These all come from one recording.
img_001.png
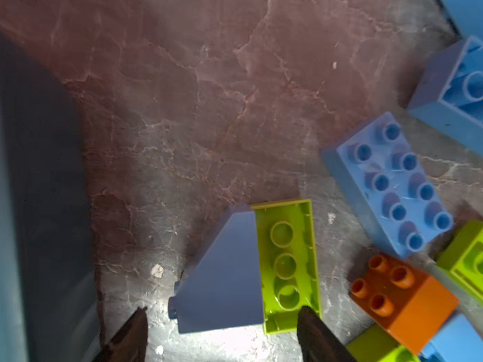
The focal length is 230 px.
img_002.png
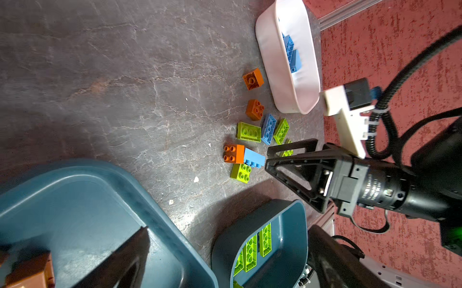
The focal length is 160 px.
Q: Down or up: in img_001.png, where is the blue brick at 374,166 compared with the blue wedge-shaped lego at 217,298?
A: up
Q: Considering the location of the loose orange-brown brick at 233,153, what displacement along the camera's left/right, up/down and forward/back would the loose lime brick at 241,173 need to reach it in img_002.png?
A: 1.5 cm left / 3.5 cm up / 1.9 cm back
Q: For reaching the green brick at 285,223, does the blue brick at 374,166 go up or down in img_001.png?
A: down
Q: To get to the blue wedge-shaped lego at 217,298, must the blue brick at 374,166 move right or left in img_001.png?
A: left
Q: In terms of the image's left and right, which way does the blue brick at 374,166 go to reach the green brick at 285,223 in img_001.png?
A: left
